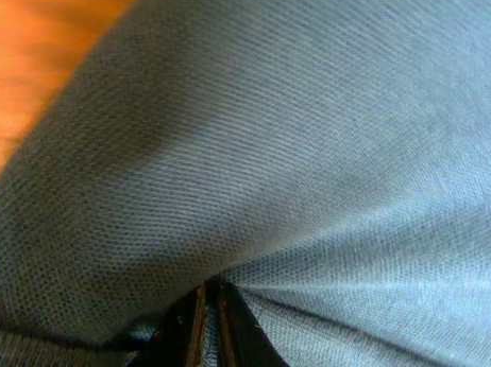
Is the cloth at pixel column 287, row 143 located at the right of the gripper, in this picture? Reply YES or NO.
YES

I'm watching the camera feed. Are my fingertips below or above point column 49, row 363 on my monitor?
above

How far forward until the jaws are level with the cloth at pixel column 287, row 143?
about 1.1cm

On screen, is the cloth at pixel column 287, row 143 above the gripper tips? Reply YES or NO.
YES

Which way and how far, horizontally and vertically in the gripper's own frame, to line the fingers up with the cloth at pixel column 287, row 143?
right: 2.0cm / up: 4.1cm

